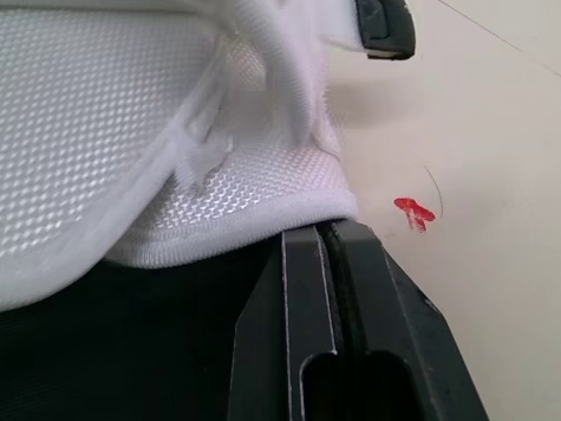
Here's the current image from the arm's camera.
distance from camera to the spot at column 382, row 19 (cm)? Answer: 14.0
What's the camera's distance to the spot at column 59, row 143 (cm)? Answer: 7.6
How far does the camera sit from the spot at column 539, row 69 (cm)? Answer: 18.4
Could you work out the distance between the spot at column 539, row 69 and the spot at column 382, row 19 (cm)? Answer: 8.5
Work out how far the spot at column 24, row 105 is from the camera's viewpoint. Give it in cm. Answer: 7.8
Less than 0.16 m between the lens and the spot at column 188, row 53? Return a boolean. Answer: true
